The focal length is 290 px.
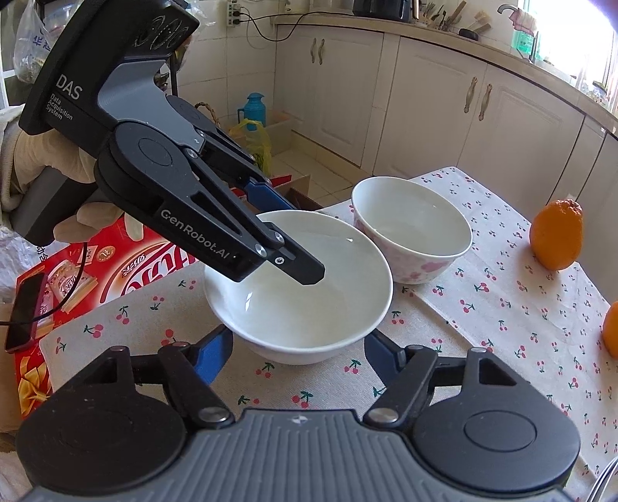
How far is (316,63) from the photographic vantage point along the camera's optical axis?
1.205 metres

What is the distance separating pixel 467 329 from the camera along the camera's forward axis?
20.7 cm

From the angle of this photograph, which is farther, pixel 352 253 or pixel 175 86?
pixel 175 86

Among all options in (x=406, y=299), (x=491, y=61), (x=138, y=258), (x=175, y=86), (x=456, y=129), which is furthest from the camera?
(x=175, y=86)

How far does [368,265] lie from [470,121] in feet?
3.189

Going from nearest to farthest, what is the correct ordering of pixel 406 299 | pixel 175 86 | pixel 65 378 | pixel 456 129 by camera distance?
pixel 65 378 → pixel 406 299 → pixel 456 129 → pixel 175 86

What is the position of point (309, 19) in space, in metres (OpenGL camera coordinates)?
(0.047, 1.227, -1.044)

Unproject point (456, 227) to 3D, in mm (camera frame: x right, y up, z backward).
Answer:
(139, 34, -227)

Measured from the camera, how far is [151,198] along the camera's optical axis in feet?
0.306

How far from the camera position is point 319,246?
0.618 feet

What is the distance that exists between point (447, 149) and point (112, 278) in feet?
3.622

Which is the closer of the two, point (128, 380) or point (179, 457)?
point (179, 457)

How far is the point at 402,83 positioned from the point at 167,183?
1170mm

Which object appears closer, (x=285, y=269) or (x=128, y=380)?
(x=128, y=380)

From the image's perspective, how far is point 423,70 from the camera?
0.819 meters

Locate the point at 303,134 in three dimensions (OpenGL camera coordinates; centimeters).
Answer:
(2.3, 76.0, -155.9)

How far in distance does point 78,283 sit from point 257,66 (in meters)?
1.561

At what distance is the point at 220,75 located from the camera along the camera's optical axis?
1300 millimetres

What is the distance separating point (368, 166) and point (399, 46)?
596mm

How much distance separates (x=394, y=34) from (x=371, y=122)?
43.3 cm

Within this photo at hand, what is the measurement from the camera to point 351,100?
116.8cm

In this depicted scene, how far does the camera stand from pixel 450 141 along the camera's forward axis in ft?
2.922

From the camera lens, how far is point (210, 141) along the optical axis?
161 millimetres
